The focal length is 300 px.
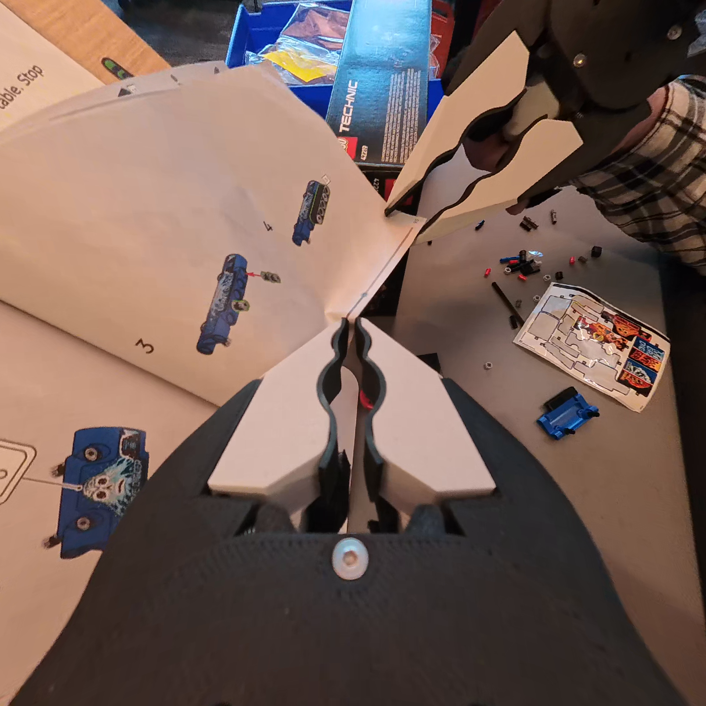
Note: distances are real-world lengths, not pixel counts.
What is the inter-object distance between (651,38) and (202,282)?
23.8cm

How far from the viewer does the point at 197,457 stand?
70 mm

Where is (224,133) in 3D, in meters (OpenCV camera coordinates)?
(-0.056, -0.096, 0.130)

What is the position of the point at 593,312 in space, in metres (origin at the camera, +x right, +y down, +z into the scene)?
(0.287, -0.049, 0.354)

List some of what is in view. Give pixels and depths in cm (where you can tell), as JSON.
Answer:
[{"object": "open instruction booklet", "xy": [160, 198], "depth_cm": 9.9}, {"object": "blue bin", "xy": [267, 38]}, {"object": "sticker sheet", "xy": [592, 343], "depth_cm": 34.2}, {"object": "grey table", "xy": [461, 379]}, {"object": "small blue Lego assembly", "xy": [565, 416], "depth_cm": 31.1}]

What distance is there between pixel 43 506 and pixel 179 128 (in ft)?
0.443

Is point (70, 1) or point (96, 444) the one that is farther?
point (70, 1)

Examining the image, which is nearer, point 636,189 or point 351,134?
point 351,134

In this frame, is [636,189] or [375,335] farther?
[636,189]

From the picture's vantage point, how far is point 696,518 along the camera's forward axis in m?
0.275

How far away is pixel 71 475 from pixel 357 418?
25.2 centimetres

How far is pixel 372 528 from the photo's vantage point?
282 millimetres

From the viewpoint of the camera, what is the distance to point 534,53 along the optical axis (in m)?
0.155

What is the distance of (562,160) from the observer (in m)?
0.164

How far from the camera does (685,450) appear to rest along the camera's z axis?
0.297 meters

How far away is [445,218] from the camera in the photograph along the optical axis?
0.176m

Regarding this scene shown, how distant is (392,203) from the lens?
7.09 inches

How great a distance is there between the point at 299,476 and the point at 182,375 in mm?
64
